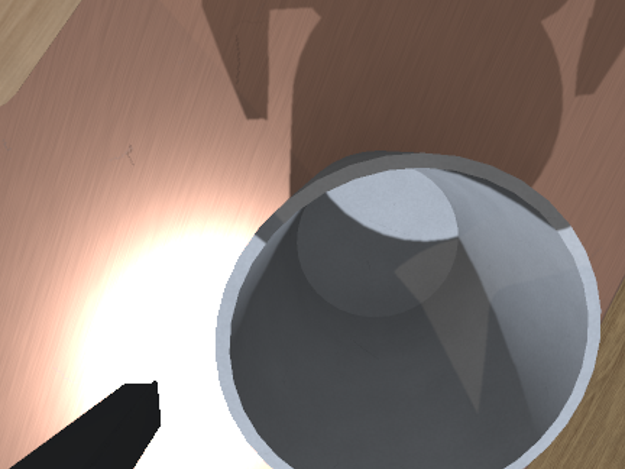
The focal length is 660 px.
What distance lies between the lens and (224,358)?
14.3 cm

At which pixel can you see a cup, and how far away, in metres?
(407, 330), 0.215 metres

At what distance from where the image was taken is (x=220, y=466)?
0.24m

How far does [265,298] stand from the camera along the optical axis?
0.573ft

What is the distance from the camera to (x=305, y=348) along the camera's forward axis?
0.19m

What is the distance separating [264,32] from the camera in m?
0.20
